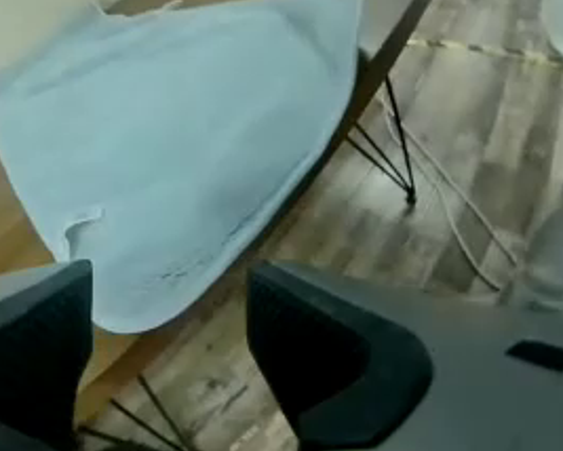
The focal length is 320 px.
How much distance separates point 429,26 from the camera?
48.85 inches

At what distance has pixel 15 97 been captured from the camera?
1.116 ft

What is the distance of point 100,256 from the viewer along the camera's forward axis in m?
0.18

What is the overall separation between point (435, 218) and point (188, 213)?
33.50 inches

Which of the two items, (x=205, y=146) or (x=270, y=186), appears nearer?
(x=270, y=186)

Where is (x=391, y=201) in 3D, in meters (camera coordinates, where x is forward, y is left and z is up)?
(0.948, -0.310, 0.058)

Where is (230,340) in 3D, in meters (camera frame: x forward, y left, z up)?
(0.863, 0.119, -0.303)

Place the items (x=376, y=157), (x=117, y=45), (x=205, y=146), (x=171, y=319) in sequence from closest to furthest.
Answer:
(x=171, y=319) → (x=205, y=146) → (x=117, y=45) → (x=376, y=157)

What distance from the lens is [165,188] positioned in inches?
7.68

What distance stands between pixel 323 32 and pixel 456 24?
55.74 inches

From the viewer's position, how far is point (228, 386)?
80.7cm

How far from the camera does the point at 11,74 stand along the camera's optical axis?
1.297 ft

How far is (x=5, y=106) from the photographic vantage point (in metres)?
0.33

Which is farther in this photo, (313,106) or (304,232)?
(304,232)

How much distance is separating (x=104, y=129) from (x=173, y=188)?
115 mm

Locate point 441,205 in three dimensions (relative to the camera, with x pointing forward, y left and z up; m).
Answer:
(0.908, -0.439, 0.035)

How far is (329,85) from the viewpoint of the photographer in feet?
0.68

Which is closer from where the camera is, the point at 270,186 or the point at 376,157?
the point at 270,186

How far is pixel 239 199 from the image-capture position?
0.18m

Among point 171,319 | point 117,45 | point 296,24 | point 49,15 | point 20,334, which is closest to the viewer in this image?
point 20,334

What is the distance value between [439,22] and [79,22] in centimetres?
146.9

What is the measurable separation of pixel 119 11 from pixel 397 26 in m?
0.50

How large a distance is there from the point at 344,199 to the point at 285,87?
78.3cm
